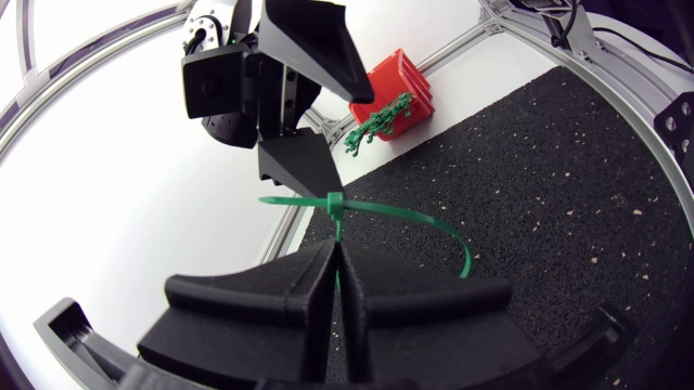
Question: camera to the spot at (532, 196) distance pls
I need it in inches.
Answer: approx. 7.3 in

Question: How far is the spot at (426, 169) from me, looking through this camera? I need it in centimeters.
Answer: approx. 35.8 cm

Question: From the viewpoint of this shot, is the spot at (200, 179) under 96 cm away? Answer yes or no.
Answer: yes

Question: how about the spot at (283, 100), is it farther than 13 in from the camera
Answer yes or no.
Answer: no

